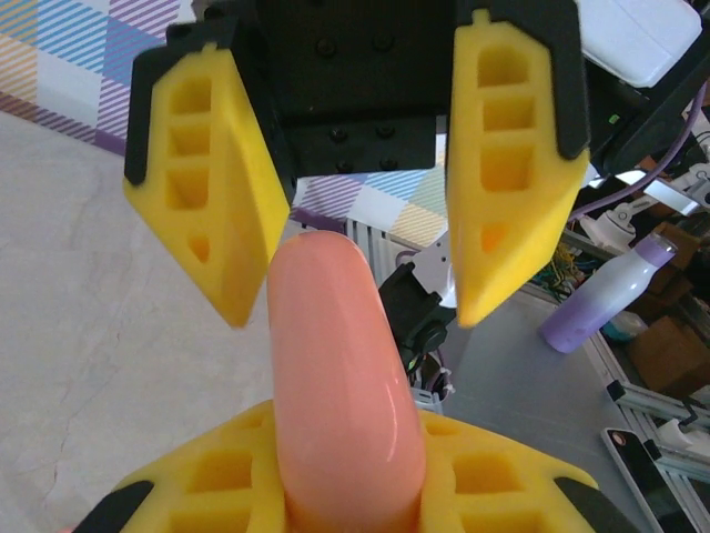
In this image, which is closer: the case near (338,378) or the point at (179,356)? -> Pretty sure it's the case near (338,378).
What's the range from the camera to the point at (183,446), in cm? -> About 6.9 centimetres.
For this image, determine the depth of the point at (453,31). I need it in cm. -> It's roughly 11.7 centimetres from the lens.
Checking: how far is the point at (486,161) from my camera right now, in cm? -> It's roughly 9.0 centimetres from the lens.
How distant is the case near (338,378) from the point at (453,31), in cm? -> Around 10.3 centimetres.
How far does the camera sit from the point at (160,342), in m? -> 0.455 metres or so.
